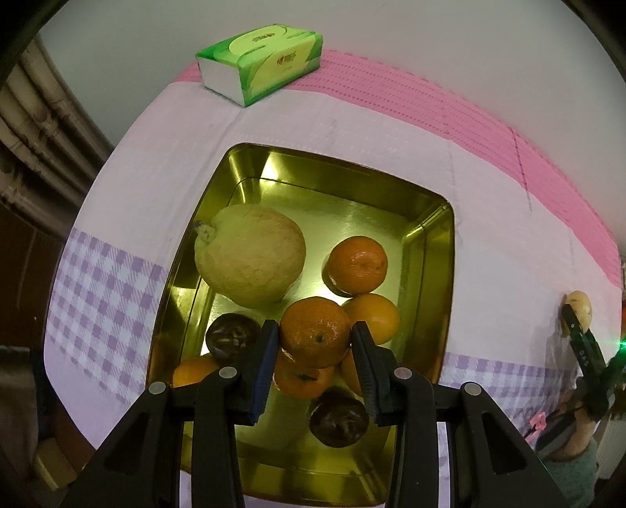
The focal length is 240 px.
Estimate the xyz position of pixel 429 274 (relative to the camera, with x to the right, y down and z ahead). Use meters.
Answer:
(0.095, 0.008, 0.183)

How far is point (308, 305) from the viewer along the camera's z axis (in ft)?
0.383

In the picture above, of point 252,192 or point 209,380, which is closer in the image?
point 209,380

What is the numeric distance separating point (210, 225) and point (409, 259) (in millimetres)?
161

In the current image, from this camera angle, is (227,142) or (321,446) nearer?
(321,446)

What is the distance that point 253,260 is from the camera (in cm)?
12.3

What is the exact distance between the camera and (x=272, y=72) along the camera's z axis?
8.34 inches

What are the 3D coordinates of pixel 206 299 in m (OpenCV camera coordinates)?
(-0.085, 0.028, 0.176)

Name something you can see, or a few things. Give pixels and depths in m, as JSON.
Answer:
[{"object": "gold metal tin", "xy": [430, 250], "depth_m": 0.188}, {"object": "round orange tangerine", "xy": [315, 332], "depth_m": 0.108}]

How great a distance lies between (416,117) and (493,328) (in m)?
0.271

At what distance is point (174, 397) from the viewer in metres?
0.064

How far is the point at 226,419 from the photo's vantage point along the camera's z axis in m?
0.055

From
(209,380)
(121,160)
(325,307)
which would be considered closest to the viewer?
(209,380)

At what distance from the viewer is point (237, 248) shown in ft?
0.397

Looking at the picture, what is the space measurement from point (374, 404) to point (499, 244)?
252mm

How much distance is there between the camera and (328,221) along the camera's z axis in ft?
0.660

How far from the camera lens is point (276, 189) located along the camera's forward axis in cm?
20.5

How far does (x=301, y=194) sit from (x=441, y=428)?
0.848 feet
